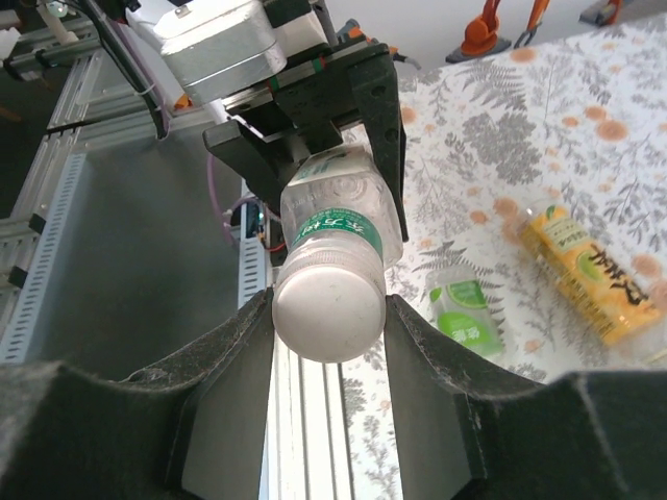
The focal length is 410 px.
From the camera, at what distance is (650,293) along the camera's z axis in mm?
461

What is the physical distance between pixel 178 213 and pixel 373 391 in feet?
1.42

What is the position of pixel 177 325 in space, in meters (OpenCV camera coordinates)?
(-0.220, 0.107, 0.569)

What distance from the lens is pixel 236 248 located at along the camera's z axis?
61.9cm

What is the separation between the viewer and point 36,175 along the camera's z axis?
2.687ft

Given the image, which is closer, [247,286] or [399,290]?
[399,290]

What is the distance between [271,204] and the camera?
25.3 centimetres

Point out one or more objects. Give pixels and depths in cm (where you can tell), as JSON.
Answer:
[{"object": "green label", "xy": [462, 318], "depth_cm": 43.4}, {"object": "pale round cap", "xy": [327, 307], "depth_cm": 13.6}, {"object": "green neck band", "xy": [338, 222]}]

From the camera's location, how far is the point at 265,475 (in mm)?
446

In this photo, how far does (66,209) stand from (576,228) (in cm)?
82.0

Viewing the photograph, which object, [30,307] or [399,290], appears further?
[30,307]

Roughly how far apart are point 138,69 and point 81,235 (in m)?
0.31

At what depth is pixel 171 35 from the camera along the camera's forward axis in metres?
0.15

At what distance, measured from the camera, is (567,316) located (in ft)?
1.53

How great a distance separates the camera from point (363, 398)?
1.534ft

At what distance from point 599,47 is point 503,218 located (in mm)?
389

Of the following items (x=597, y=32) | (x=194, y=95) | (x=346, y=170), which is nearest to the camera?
(x=194, y=95)

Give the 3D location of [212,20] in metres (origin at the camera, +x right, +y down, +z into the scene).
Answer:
(-0.044, -0.082, 0.146)
